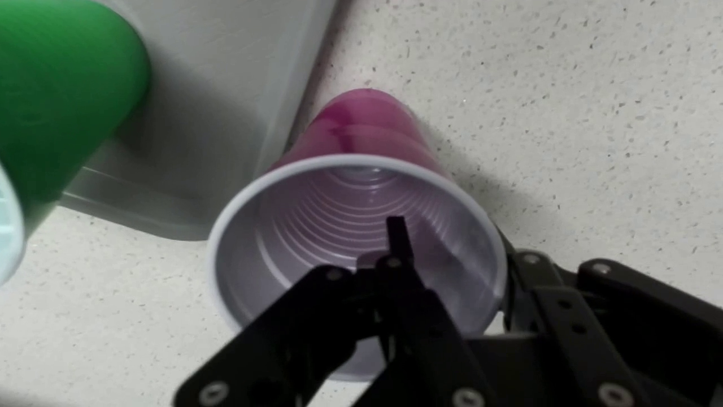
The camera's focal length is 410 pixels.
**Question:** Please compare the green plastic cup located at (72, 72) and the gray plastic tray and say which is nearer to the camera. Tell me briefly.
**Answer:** The closer one is the green plastic cup.

